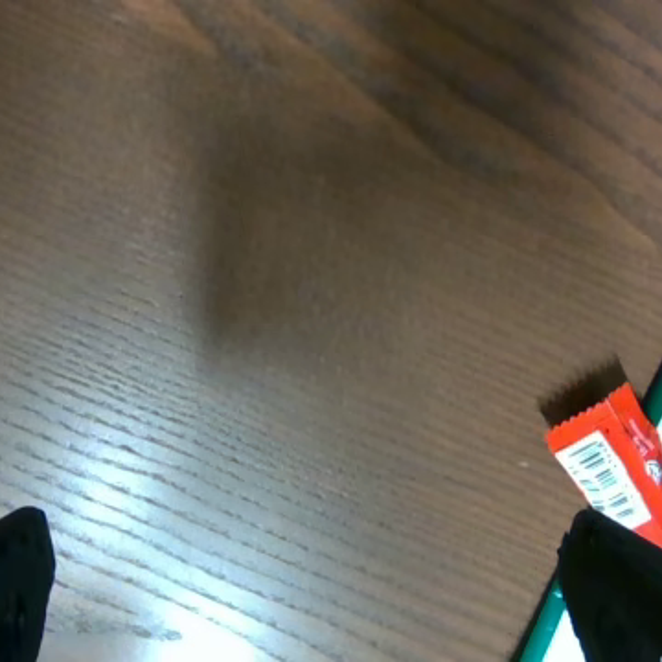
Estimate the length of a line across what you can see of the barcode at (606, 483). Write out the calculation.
Physical span ≈ 1.5 cm
Edges: (586, 497), (626, 471)
Apparent span = √((626 - 586)² + (497 - 471)²) = 48 px
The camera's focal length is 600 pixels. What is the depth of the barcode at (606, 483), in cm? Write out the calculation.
Distance = focal length × physical span / apparent span = 600 × 1.5 / 48 = 18.8 cm
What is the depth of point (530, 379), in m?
0.203
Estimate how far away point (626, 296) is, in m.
0.202
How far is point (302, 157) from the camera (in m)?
0.191
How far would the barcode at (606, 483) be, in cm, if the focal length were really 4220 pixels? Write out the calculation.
Distance = focal length × physical span / apparent span = 4220 × 1.5 / 48 = 131.9 cm
